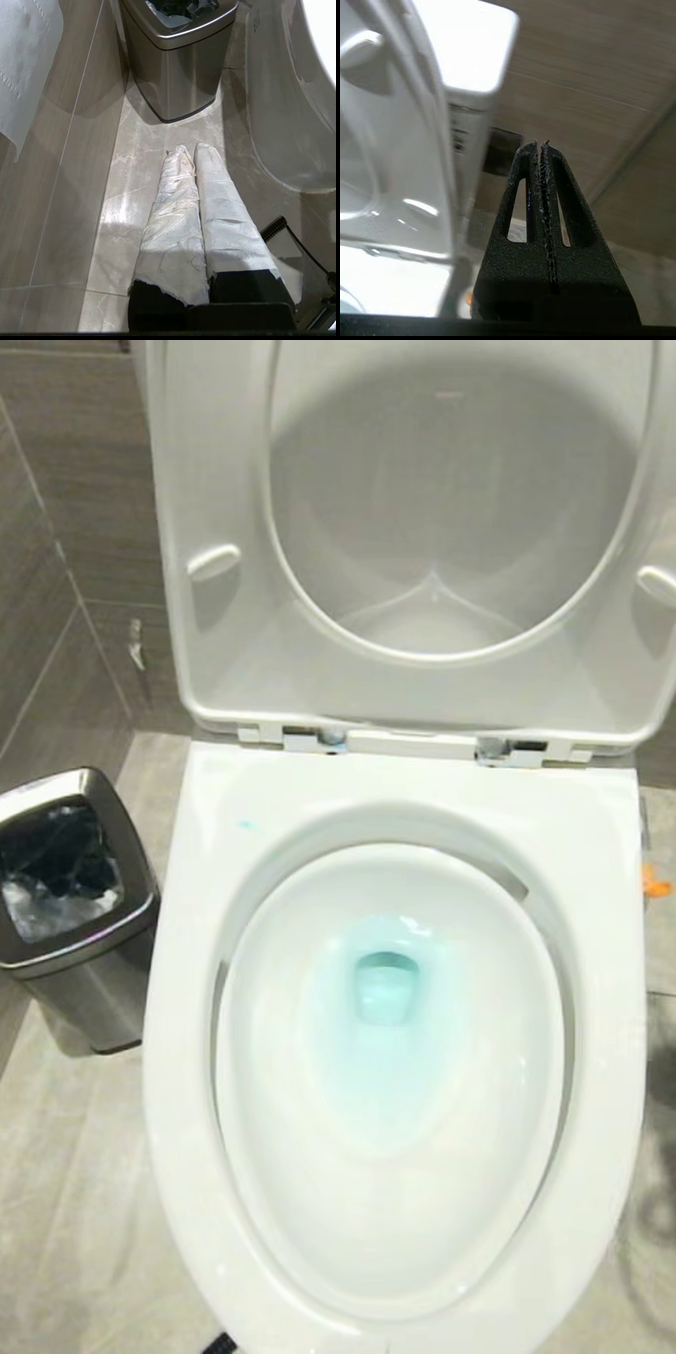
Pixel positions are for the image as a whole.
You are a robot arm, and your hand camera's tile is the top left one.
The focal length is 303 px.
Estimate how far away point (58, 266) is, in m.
0.513
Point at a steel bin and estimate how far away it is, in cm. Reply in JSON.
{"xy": [176, 69], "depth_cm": 60.6}
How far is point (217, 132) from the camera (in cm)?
80.6
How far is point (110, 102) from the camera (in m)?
0.719
